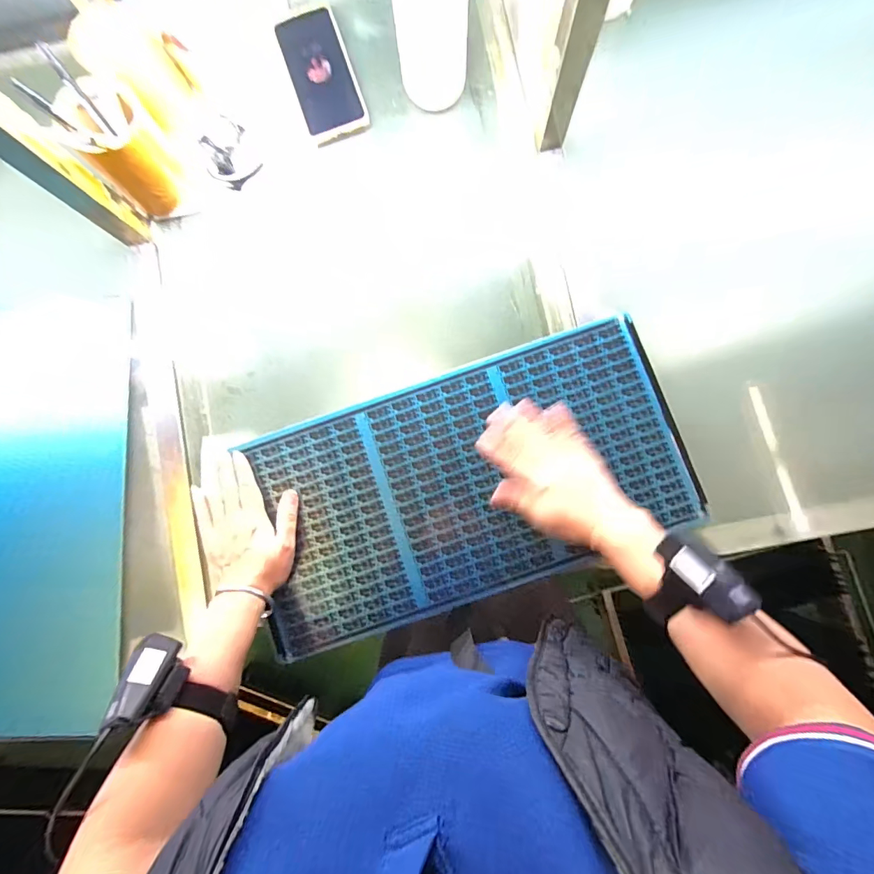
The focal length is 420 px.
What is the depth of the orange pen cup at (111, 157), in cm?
47.1
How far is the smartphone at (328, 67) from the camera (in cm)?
51.1
